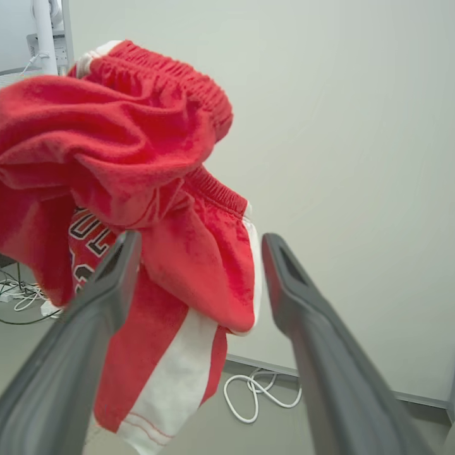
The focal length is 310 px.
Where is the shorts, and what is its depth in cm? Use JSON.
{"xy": [118, 189], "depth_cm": 9.8}
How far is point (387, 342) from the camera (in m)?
0.669
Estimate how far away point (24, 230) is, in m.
0.141
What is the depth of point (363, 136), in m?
0.595
